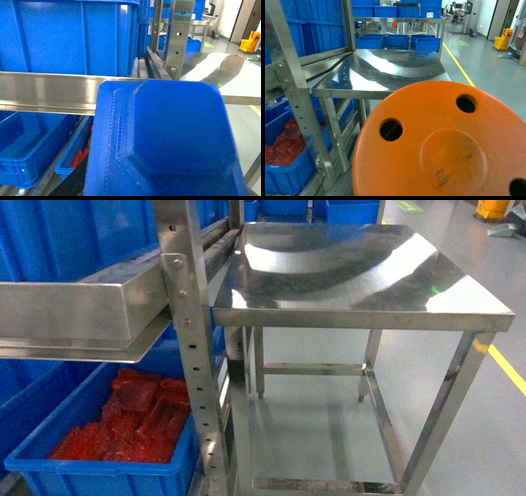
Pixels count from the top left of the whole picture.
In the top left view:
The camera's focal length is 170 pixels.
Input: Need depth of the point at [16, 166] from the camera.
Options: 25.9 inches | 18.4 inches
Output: 25.9 inches
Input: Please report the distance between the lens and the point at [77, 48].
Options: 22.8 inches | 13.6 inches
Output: 13.6 inches
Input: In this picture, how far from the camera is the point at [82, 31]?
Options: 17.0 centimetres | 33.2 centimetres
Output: 33.2 centimetres
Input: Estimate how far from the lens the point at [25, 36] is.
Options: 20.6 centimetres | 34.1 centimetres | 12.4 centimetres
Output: 34.1 centimetres
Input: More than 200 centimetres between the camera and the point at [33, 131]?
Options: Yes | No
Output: No
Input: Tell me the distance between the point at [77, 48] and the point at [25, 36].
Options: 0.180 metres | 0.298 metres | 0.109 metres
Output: 0.109 metres
